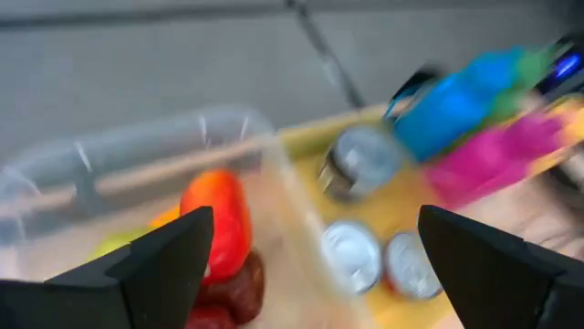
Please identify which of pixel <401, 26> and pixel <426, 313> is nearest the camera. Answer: Pixel <426, 313>
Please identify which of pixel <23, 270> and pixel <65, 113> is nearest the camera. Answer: Pixel <23, 270>
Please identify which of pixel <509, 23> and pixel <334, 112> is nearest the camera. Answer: Pixel <334, 112>
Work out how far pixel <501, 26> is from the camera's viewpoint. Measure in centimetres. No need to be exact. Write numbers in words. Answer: Two hundred eighty-nine centimetres
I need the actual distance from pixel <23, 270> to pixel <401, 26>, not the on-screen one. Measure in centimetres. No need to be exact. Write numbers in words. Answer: Two hundred seventy-one centimetres
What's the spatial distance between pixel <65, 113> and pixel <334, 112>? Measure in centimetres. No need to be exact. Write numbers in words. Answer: One hundred thirty centimetres
